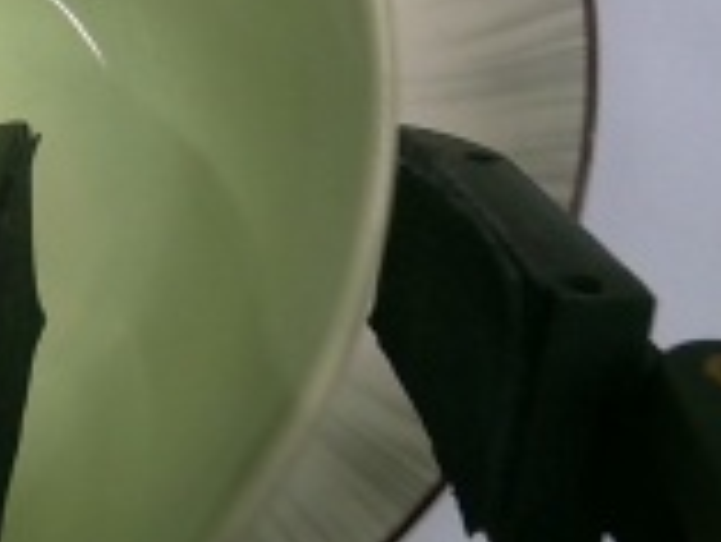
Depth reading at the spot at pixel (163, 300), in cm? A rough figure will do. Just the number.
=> 14
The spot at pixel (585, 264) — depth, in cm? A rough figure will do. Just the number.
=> 8
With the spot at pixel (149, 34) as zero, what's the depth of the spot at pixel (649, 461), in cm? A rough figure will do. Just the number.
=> -6
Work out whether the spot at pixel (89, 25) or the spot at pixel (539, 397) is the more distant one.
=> spot at pixel (89, 25)
